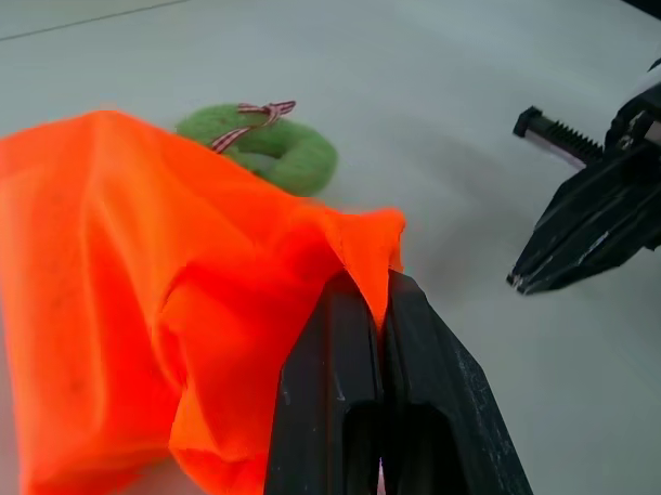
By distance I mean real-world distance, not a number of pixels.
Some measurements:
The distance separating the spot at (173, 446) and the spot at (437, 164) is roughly 21.1 cm.
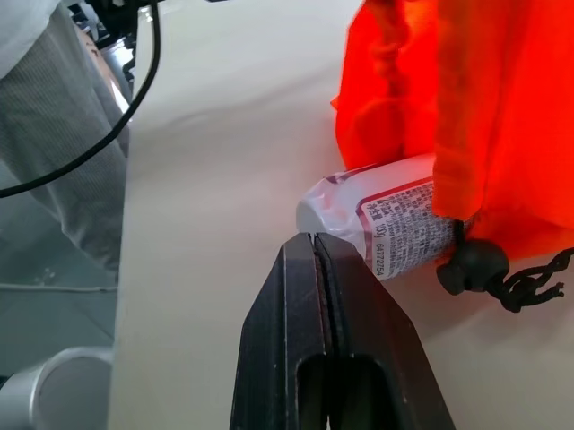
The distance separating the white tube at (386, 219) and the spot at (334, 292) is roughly 4.8 cm.
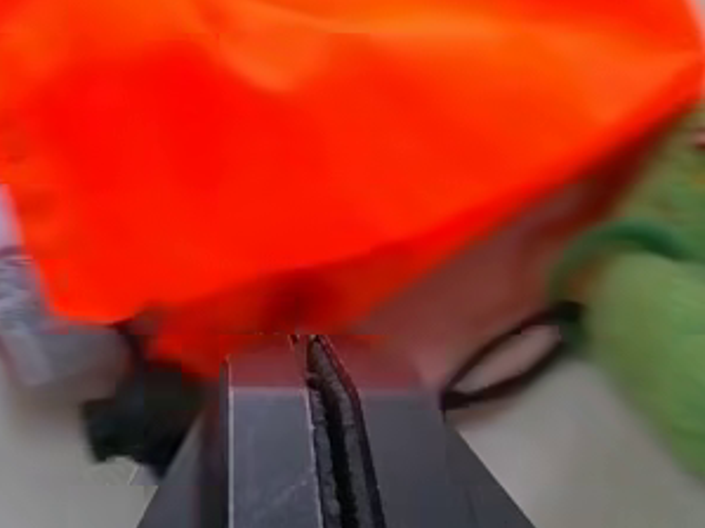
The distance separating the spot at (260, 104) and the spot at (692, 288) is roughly 7.2 cm.
